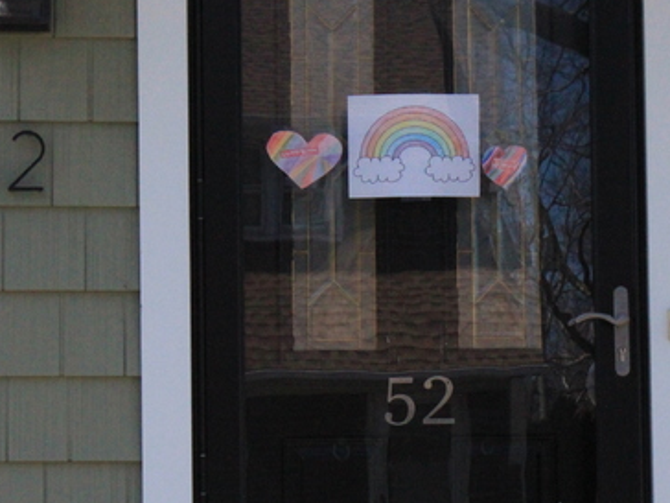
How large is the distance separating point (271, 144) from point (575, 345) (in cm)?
82

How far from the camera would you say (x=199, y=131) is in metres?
3.81

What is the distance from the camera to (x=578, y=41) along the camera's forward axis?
12.6 ft

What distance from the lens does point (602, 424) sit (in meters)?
3.75

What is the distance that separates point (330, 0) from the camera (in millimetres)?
3862

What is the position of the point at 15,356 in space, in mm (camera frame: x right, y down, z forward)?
(-706, 233, 3748)

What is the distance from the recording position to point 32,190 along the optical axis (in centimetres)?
378

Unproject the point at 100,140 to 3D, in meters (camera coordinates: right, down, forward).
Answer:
(-0.52, -0.25, 3.79)

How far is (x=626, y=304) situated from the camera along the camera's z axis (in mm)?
3758

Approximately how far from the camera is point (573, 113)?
3837 millimetres

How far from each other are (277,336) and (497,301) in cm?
50

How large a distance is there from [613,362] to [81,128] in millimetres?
1305

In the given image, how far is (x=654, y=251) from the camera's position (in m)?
3.75

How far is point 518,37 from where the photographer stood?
3.86 meters

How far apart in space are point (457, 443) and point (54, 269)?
977mm

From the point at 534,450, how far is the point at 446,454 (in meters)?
0.20

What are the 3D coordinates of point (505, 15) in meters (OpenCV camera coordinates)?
(0.39, -0.54, 3.87)

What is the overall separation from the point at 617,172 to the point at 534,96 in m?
0.26
